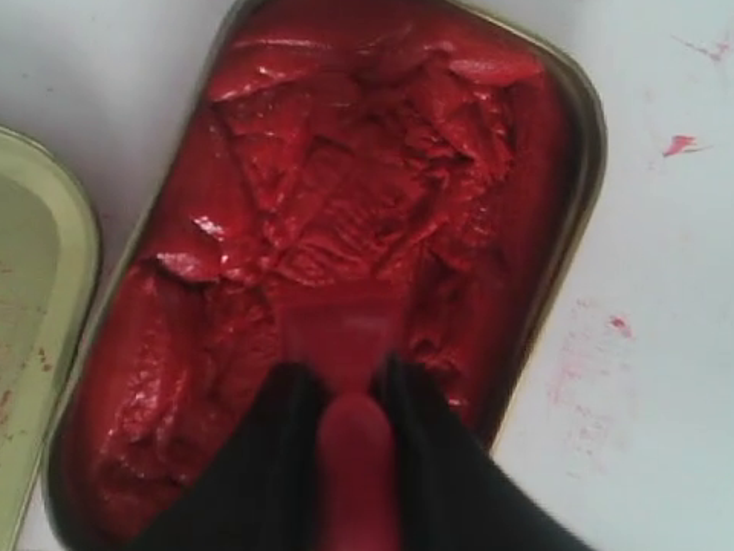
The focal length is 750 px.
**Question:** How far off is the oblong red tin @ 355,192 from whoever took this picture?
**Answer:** About 16.9 cm from the camera.

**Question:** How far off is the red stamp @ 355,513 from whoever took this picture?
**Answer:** About 9.9 cm from the camera.

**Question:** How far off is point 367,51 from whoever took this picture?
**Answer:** About 15.9 cm from the camera.

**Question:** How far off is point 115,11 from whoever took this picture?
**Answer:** About 16.3 cm from the camera.

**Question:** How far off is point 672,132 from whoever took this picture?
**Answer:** About 18.0 cm from the camera.

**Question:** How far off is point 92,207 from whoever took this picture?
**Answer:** About 16.3 cm from the camera.

